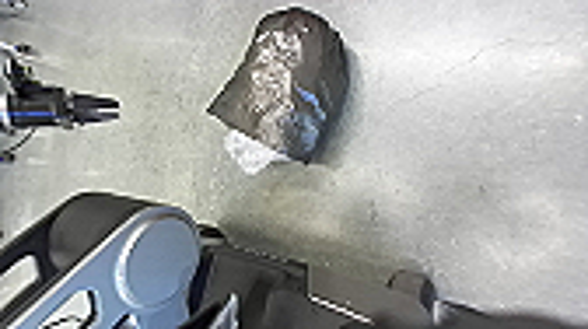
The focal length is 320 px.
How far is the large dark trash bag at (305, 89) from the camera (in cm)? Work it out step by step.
Real size ≈ 24.1 cm
Endpoints: (245, 54), (339, 109)
Apparent size = √((339 − 245)² + (109 − 54)²) = 109 px
Depth = focal length × real size / apparent size = 320 × 24.1 / 109 = 70.8 cm
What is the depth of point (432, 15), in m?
0.683
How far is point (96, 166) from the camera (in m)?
1.407
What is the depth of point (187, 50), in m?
1.115
